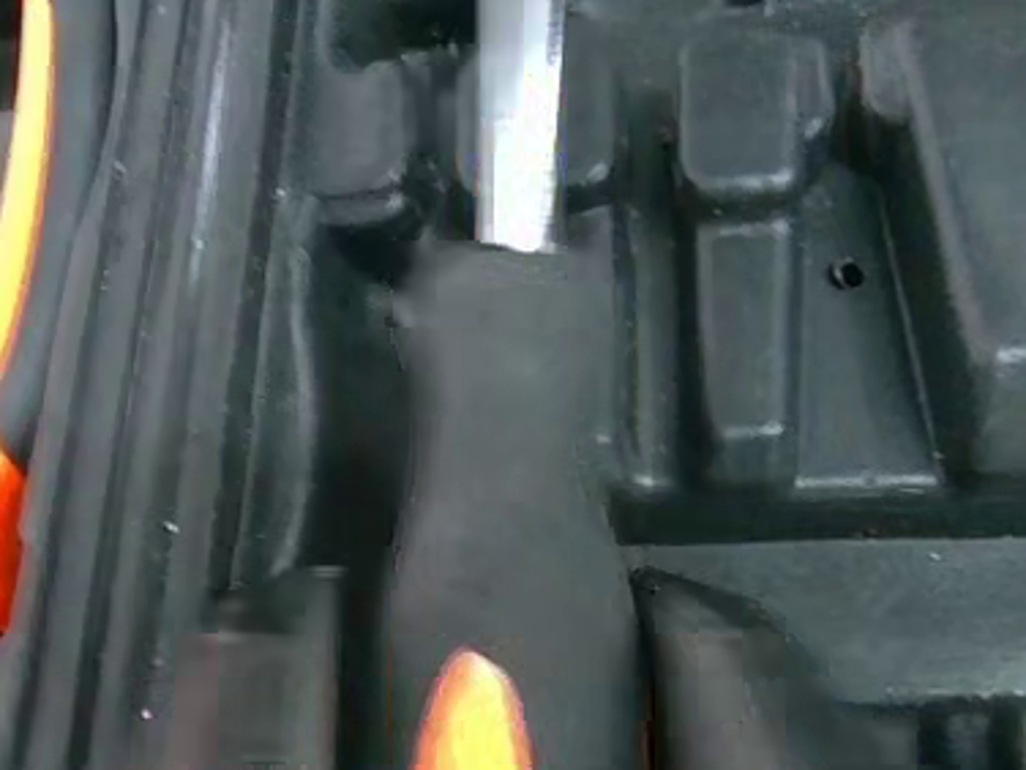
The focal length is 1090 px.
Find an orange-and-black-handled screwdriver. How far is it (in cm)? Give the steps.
Pixel: (511, 615)
Opposite edges: (402, 515), (604, 506)
Apparent size = √((604 - 402)² + (515 - 506)²) = 202 px
Real size ≈ 1.6 cm
Distance from the camera = focal length · real size / apparent size = 1090 · 1.6 / 202 = 8.6 cm
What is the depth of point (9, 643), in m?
0.100
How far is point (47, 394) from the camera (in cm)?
10.8
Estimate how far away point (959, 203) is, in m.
0.099
